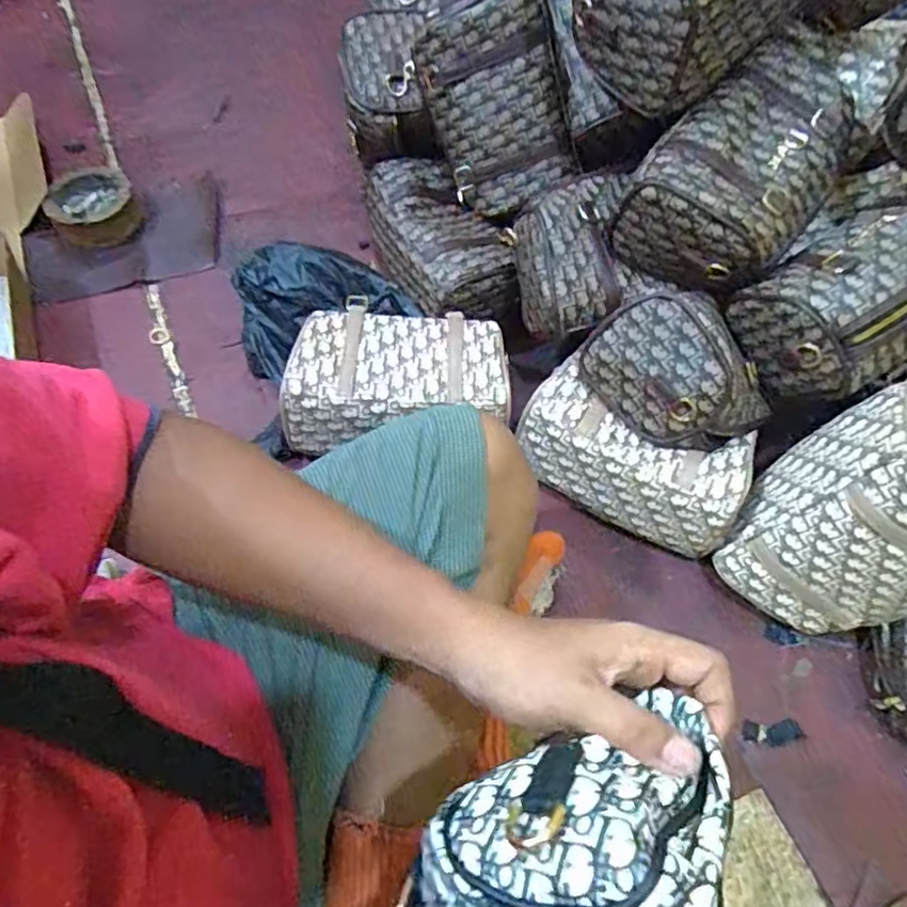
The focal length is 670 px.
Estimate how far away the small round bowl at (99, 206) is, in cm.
90.9
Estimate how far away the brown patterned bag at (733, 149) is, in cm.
63.6
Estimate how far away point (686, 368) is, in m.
0.577
